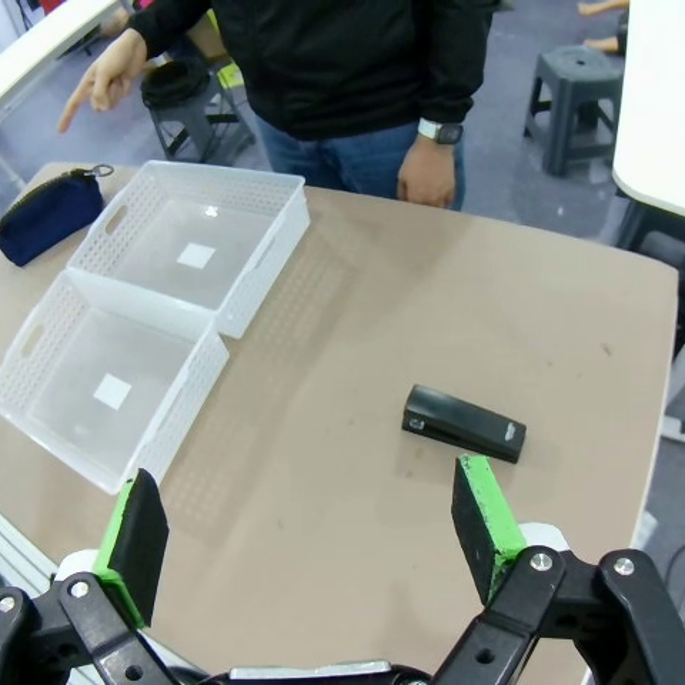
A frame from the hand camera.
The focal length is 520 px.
The span of the stapler at pixel x=465, y=423 along its longest direction is 11.2 centimetres.
From where the picture was taken, the stapler at pixel x=465, y=423 is about 45.3 centimetres away.
